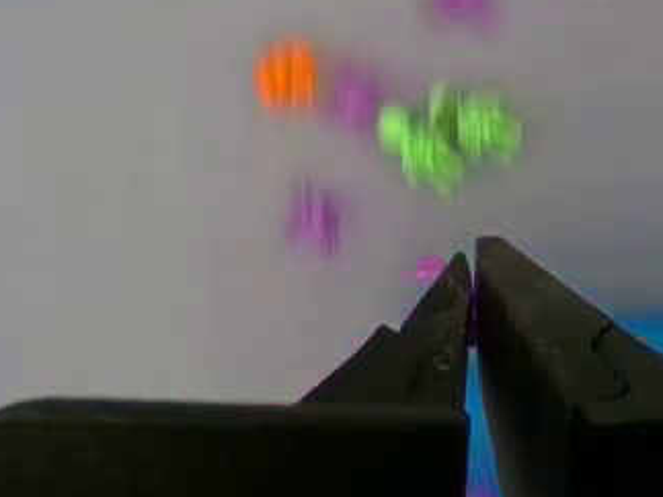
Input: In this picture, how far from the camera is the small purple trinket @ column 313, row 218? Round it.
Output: 26 cm
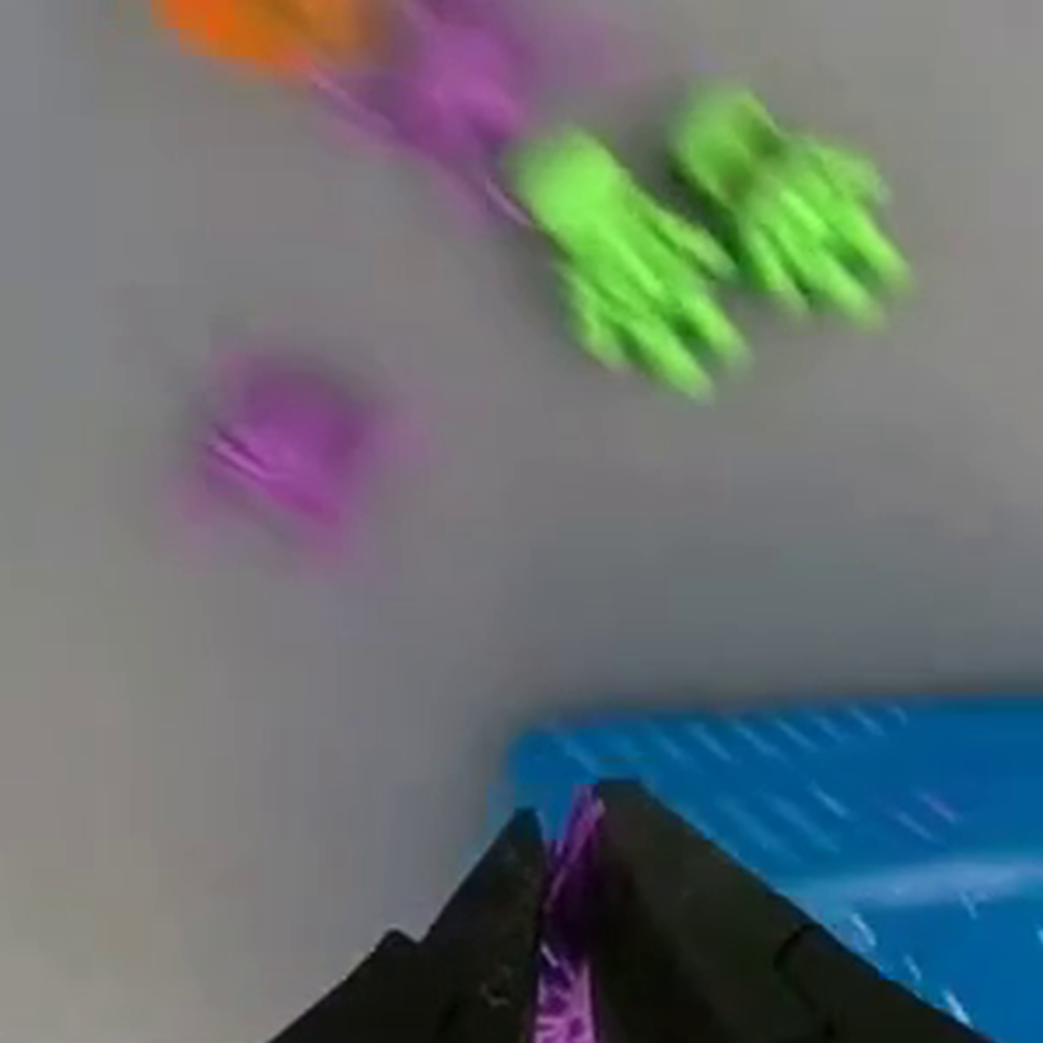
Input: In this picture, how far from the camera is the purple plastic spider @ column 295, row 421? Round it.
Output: 14 cm
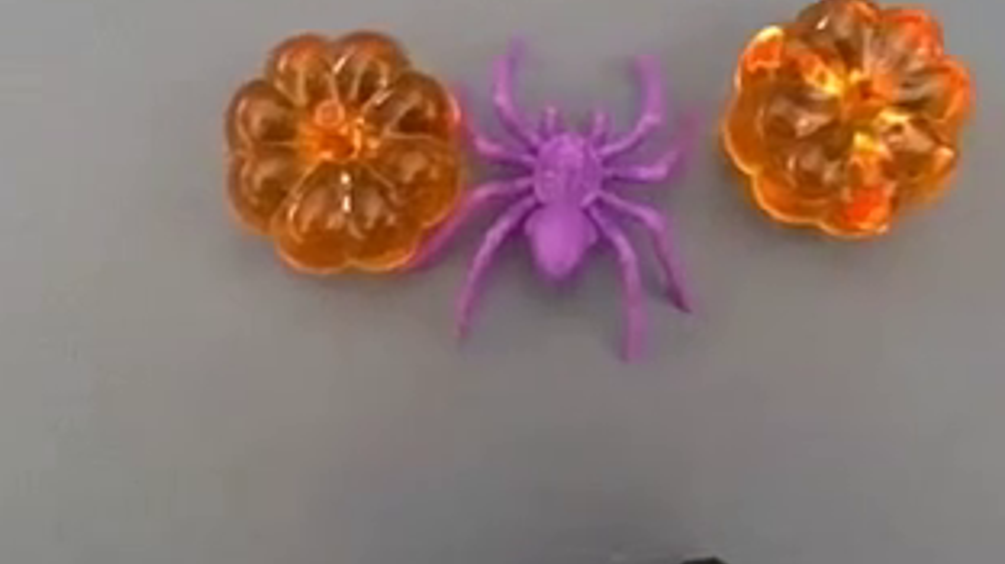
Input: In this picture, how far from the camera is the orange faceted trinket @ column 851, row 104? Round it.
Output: 10 cm
